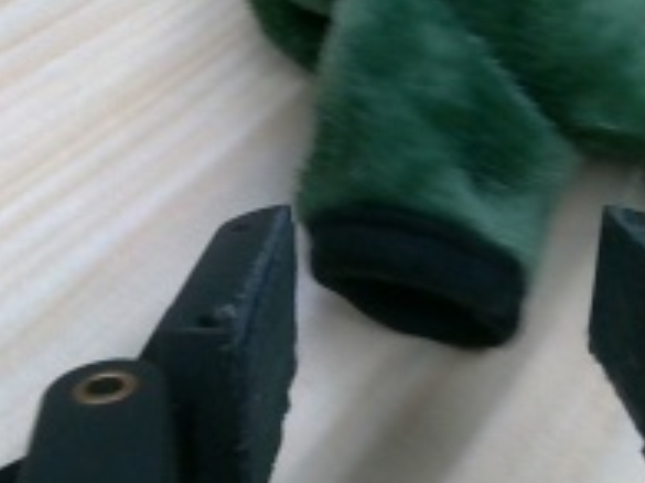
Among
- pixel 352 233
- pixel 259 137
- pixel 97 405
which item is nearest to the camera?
pixel 97 405

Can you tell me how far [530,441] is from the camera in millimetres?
135

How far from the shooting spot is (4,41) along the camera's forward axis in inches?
7.30

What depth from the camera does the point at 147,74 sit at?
18.0cm

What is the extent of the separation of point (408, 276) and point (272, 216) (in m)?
0.031

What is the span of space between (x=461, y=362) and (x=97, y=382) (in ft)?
0.291

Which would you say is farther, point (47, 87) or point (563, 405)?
point (47, 87)

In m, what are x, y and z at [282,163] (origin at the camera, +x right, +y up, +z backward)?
(-0.009, 0.018, -0.167)

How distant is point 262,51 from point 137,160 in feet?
0.142

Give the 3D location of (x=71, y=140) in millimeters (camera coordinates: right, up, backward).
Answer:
(-58, 23, -171)

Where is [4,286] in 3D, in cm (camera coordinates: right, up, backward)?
(-6.4, -0.9, -15.3)

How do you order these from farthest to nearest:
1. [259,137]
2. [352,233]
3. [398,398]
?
[259,137] > [398,398] > [352,233]

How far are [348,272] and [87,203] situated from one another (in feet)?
0.237

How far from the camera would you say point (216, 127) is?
172mm

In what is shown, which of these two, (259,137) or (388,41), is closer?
(388,41)

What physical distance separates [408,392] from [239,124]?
0.246 ft

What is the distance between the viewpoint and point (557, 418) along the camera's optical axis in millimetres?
137

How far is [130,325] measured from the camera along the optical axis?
0.148m

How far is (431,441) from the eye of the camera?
136 mm

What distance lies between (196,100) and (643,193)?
0.109 meters

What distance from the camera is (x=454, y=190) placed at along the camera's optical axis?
120 millimetres

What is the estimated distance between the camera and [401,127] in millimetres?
121
